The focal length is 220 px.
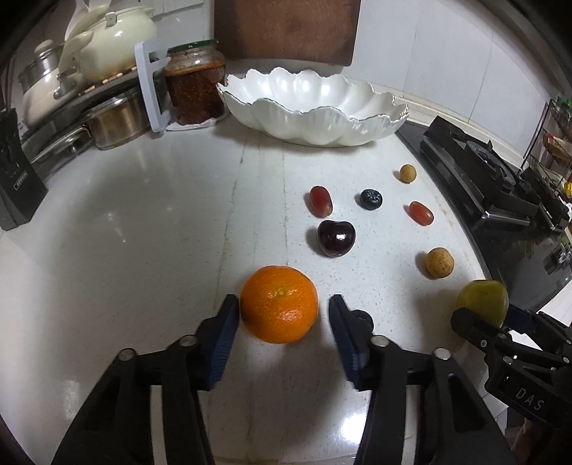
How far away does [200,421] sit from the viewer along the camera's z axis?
0.042 metres

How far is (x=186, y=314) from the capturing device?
0.133m

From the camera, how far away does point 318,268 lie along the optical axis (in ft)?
0.522

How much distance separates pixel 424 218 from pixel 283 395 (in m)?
0.197

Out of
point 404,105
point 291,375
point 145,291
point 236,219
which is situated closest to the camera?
point 291,375

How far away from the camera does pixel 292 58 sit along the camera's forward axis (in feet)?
1.017

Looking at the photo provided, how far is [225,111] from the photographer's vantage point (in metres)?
0.324

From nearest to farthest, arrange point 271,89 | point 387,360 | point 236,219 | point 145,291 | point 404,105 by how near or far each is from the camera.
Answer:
point 387,360
point 145,291
point 236,219
point 404,105
point 271,89

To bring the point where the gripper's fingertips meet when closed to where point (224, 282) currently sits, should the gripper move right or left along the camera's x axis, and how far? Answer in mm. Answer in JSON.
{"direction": "left", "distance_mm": 41}

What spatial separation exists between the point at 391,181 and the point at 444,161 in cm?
14.9

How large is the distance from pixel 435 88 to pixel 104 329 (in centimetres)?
71.6

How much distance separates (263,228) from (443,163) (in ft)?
1.035

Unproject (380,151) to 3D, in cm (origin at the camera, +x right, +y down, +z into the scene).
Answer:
(13.9, -13.1, 27.4)

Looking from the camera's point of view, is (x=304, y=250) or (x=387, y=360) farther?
(x=304, y=250)

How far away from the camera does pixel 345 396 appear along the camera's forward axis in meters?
0.105

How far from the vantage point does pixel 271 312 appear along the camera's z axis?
10.3 centimetres

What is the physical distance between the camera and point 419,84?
34.6cm

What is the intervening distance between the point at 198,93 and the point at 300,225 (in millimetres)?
266

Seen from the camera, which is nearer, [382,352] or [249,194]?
[382,352]

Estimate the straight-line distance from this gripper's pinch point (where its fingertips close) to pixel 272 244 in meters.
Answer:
0.052

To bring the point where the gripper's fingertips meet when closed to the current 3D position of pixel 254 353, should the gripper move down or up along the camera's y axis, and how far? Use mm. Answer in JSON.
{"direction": "down", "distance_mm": 33}

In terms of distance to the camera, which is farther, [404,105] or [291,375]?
[404,105]

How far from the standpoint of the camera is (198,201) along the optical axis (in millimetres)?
197

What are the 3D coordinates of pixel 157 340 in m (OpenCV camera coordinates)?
(-0.084, 0.066, 0.120)

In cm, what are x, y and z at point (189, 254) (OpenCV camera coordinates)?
(-7.4, 1.0, 16.2)

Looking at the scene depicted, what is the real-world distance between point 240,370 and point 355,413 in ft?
0.249

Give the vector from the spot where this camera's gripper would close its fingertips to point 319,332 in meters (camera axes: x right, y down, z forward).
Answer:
(0.023, 0.022, 0.000)
